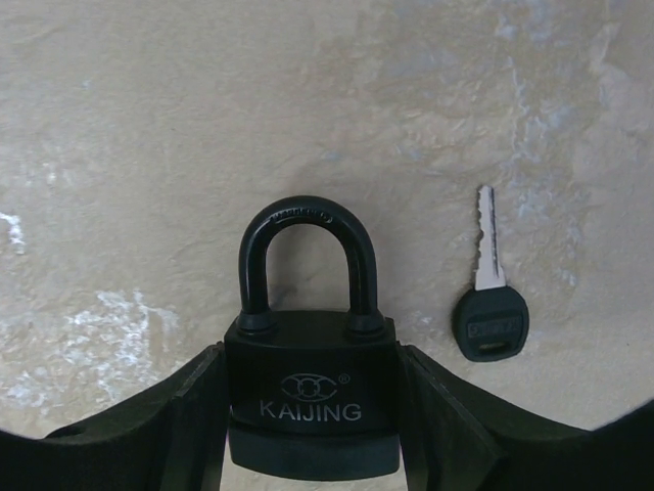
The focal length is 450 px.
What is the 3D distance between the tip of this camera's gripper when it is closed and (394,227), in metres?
0.052

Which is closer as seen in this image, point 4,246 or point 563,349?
point 4,246

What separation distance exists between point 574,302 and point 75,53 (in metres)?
0.188

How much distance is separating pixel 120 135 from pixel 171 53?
29 mm

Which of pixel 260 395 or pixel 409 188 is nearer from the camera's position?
pixel 260 395

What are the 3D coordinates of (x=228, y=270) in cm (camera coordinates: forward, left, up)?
(15.0, 3.4, -0.9)

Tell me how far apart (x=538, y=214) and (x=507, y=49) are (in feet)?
0.182

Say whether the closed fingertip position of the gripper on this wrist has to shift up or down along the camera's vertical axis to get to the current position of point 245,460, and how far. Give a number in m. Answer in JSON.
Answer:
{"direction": "down", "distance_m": 0.027}

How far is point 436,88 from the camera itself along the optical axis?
5.56 inches

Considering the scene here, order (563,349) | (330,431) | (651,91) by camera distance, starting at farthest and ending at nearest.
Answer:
(563,349)
(651,91)
(330,431)

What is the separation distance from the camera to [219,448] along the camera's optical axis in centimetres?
11.9

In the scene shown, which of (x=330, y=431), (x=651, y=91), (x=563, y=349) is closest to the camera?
(x=330, y=431)

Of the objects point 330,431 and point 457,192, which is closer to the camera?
point 330,431

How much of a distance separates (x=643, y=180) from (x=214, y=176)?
148 mm

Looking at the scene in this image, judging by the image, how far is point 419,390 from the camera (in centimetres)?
10.9

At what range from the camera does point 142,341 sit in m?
0.154

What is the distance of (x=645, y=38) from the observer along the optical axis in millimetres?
143

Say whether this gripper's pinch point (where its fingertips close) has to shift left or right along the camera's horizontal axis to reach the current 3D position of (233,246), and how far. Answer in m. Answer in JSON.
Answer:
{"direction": "left", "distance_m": 0.027}

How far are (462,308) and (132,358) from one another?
11.8 centimetres

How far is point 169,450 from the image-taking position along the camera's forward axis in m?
0.078

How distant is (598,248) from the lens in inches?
6.34

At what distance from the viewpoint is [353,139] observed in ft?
0.469

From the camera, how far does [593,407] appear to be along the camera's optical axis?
0.179m

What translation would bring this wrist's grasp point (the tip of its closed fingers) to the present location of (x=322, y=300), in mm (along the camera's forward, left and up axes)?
(10, -3, 19)

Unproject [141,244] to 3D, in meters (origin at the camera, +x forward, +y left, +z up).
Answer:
(0.145, 0.061, 0.000)

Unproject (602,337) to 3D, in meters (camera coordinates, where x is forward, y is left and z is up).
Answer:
(0.171, -0.106, -0.035)
